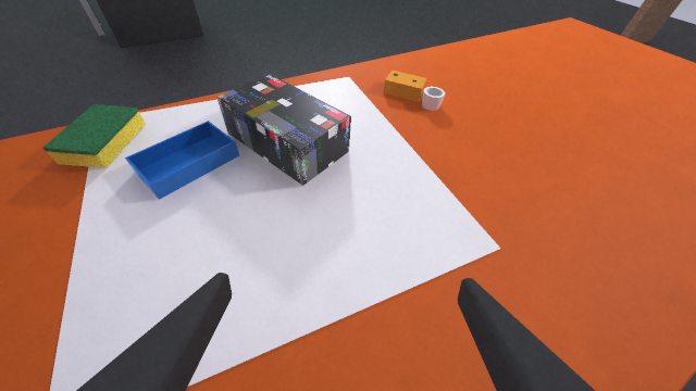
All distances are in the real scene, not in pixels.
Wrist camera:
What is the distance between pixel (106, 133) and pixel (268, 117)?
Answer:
approximately 0.22m
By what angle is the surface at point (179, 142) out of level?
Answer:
approximately 88 deg
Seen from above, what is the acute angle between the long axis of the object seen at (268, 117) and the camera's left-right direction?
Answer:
approximately 40 deg
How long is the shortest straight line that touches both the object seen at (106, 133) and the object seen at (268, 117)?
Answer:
approximately 0.13m
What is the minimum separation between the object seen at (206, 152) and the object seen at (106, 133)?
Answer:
approximately 0.04m
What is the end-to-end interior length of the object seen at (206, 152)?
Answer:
approximately 0.11m
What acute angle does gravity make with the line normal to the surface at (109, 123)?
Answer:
approximately 0 deg
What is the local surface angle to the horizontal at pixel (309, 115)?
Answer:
approximately 0 deg
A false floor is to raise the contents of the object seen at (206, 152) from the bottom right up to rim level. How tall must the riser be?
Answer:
approximately 0.02m
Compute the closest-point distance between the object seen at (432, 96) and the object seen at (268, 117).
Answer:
approximately 0.18m
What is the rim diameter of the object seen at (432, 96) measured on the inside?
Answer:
approximately 0.03m
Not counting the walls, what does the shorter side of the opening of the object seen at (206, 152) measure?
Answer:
approximately 0.06m
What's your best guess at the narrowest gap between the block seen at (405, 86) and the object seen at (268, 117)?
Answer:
approximately 0.17m
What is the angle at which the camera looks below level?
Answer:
approximately 49 deg
